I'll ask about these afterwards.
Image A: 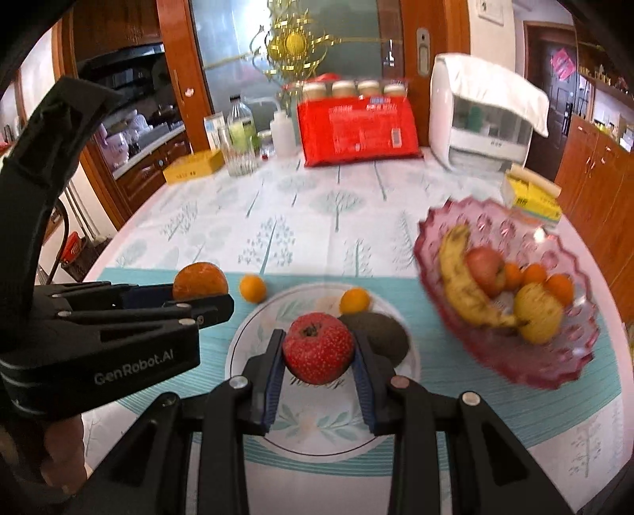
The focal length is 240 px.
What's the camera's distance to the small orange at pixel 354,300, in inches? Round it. Approximately 10 inches.
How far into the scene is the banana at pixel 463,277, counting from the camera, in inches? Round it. Approximately 8 inches.
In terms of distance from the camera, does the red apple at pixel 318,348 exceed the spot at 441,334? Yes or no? No.
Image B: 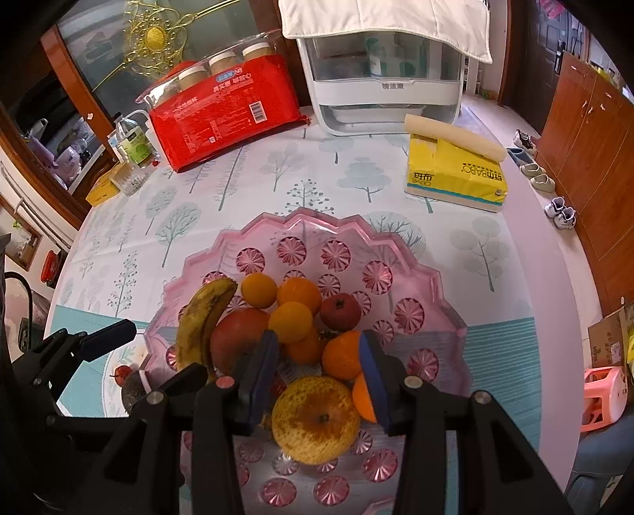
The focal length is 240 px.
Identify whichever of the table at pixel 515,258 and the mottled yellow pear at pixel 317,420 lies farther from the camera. The table.
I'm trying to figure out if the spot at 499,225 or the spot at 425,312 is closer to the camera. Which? The spot at 425,312.
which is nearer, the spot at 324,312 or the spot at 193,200 The spot at 324,312.
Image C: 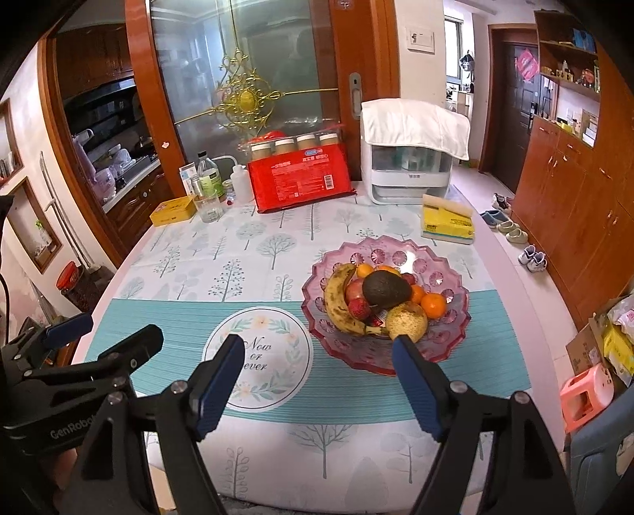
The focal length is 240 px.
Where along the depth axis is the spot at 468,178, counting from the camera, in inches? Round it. Approximately 92 inches.
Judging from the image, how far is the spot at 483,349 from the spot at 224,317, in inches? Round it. Approximately 19 inches.
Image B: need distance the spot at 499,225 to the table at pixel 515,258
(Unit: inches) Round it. Approximately 2 inches.
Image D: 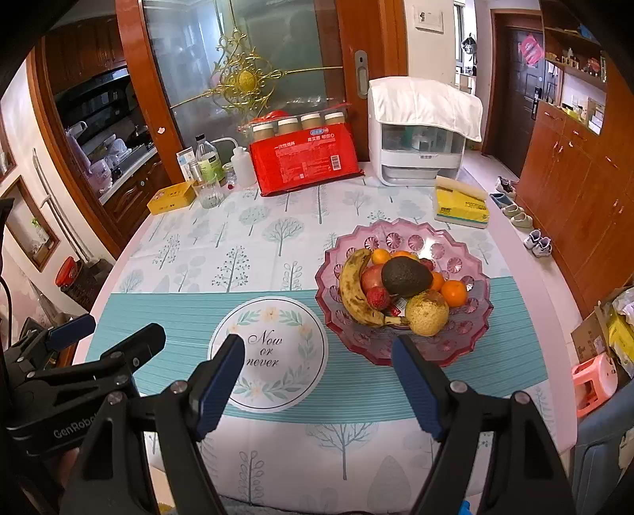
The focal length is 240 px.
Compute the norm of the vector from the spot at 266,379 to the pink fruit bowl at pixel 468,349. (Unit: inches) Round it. Approximately 11 inches.
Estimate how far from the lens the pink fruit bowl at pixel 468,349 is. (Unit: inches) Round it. Approximately 10 inches.
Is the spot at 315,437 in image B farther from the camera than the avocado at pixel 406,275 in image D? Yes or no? No.
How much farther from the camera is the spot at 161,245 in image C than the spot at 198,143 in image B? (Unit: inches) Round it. 11 inches.
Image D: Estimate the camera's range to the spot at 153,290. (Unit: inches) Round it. Approximately 19 inches.
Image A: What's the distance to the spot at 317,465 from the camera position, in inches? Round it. Approximately 6 inches.
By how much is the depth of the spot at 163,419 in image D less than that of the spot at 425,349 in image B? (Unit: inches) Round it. 4 inches.
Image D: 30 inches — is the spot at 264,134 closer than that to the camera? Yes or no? Yes.
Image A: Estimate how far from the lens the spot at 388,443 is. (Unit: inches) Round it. Approximately 7 inches.
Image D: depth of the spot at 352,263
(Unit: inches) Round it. Approximately 15 inches.
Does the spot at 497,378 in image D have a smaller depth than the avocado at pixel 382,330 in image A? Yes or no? No.
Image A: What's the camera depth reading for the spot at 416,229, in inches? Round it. Approximately 14 inches.
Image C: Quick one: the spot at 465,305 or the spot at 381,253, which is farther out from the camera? The spot at 381,253.
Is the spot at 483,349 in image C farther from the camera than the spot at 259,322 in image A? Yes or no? Yes.
